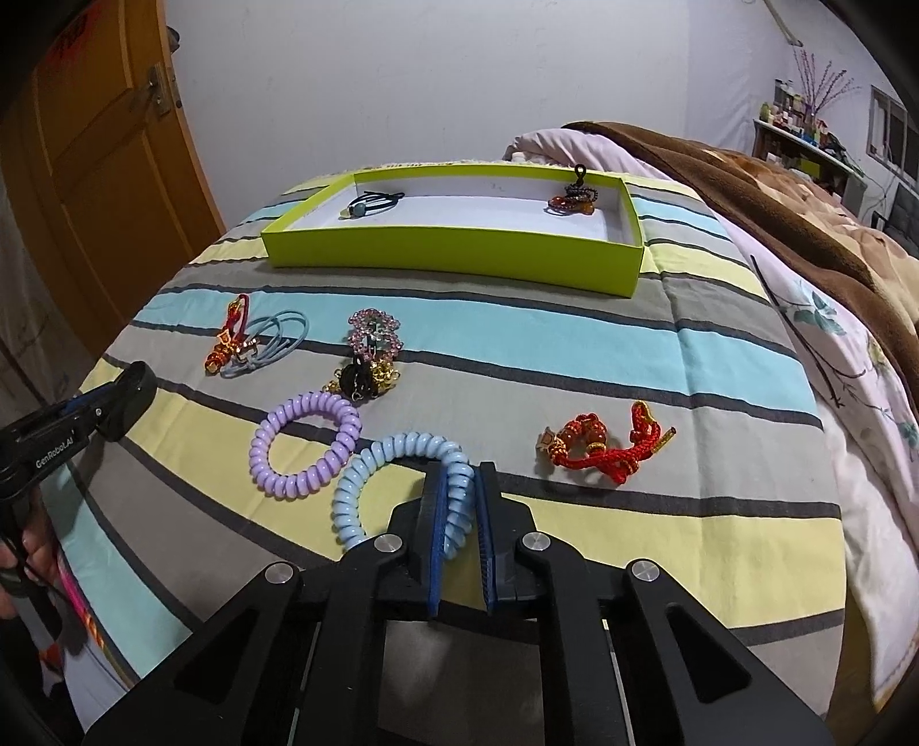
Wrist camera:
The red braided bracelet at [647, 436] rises 2.2 cm from the bed.
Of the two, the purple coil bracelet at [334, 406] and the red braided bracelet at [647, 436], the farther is the purple coil bracelet.
